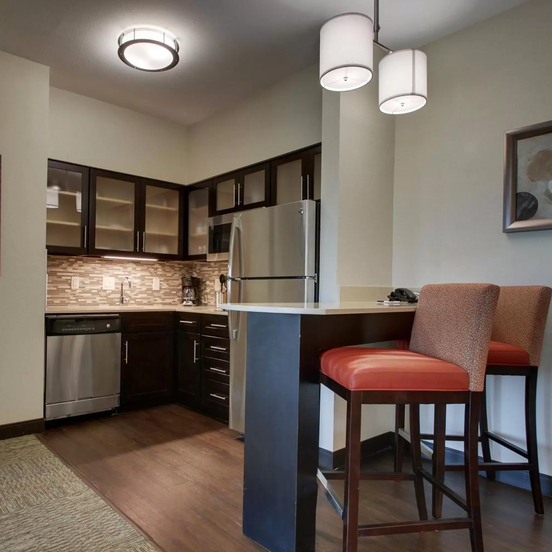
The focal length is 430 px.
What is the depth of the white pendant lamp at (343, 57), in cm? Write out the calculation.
Edges: (346, 13), (346, 91)
Physical span parallel to the image plane ≈ 35.4 cm
Apparent span = 91 − 13 = 78 px
Depth = focal length × physical span / apparent span = 430 × 35.4 / 78 = 195.2 cm
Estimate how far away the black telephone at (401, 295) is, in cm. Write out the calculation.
Edges: (387, 296), (418, 299)
Physical span parallel to the image plane ≈ 17.6 cm
Apparent span = √((418 − 387)² + (299 − 296)²) = 31 px
Depth = focal length × physical span / apparent span = 430 × 17.6 / 31 = 244.1 cm
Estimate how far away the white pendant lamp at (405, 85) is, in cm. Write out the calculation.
Edges: (403, 49), (403, 114)
Physical span parallel to the image plane ≈ 31.4 cm
Apparent span = 114 − 49 = 65 px
Depth = focal length × physical span / apparent span = 430 × 31.4 / 65 = 207.7 cm
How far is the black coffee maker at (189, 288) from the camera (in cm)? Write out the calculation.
Edges: (190, 275), (191, 305)
Physical span parallel to the image plane ≈ 31.7 cm
Apparent span = √((191 − 190)² + (305 − 275)²) = 30 px
Depth = focal length × physical span / apparent span = 430 × 31.7 / 30 = 454.4 cm
